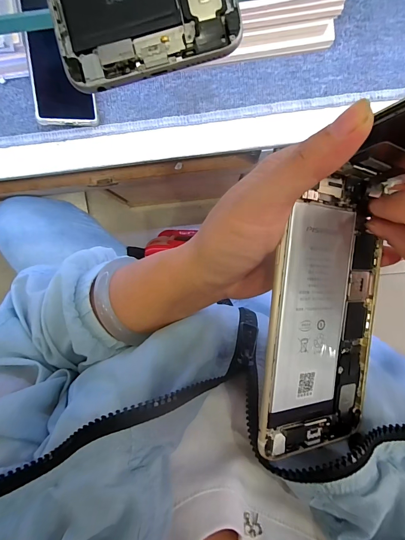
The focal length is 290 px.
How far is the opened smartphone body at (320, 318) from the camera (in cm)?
16.4
